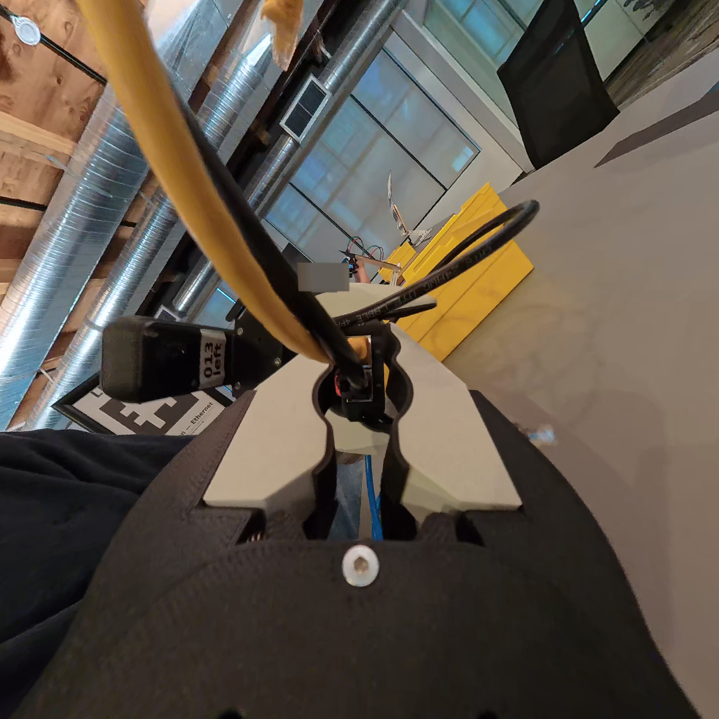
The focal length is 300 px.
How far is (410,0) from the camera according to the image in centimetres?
376.5

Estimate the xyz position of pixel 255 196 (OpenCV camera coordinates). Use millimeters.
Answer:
(-1462, -2290, 4245)

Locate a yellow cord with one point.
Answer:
[187, 187]

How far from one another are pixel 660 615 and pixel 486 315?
0.370m

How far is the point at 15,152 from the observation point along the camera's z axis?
80.30 inches

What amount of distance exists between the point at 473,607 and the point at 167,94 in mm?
91

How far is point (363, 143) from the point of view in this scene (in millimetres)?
4676

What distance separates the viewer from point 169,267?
4.481 m

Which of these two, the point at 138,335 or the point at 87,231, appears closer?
the point at 138,335

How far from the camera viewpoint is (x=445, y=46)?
4.055 m

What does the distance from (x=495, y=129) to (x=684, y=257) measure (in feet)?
18.055

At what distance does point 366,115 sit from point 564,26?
460.7cm

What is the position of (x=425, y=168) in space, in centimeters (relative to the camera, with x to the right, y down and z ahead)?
(103.9, -298.2, 471.4)

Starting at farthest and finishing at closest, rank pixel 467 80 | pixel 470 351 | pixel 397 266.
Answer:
pixel 467 80 > pixel 397 266 > pixel 470 351

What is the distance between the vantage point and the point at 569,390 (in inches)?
8.95

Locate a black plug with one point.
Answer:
(360, 393)

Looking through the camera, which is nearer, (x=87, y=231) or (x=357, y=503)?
(x=357, y=503)

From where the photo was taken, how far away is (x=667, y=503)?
13.7 centimetres

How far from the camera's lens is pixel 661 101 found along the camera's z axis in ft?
1.502
